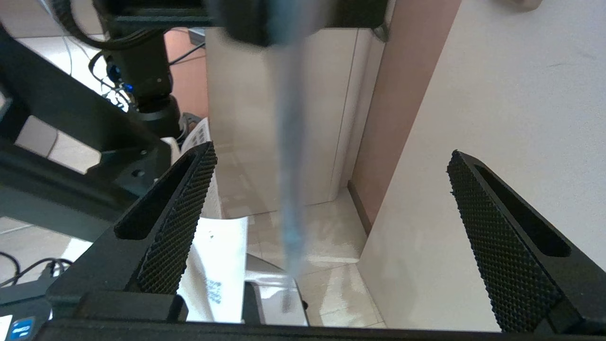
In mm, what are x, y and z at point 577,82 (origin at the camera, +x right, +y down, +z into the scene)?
(275, -89, 304)

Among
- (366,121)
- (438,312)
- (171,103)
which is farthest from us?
(366,121)

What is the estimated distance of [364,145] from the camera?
1054mm

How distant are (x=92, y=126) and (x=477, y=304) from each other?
0.602 metres

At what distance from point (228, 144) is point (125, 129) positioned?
658mm

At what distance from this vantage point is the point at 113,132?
0.773 ft

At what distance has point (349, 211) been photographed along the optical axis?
118.0cm

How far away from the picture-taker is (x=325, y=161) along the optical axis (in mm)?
1074

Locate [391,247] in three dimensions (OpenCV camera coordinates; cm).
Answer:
(22.3, 19.4, 77.0)

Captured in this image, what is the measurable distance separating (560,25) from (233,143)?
75.0 centimetres

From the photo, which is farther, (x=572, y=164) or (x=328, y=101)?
(x=328, y=101)

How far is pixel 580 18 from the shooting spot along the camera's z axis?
29.0cm

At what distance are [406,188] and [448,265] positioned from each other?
0.554 ft

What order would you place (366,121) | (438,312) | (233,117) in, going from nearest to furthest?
(438,312)
(233,117)
(366,121)

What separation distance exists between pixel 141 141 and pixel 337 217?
0.976m

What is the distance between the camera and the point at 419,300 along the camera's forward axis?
701mm

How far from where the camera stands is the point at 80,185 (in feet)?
0.563

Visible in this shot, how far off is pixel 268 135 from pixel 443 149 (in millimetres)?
530

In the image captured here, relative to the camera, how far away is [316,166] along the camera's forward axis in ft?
3.529

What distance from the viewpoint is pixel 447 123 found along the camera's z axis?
488 millimetres

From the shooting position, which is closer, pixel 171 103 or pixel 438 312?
pixel 171 103

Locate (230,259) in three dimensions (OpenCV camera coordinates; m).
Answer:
(-0.060, 0.073, 0.251)

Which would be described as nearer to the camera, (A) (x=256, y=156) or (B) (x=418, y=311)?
(B) (x=418, y=311)
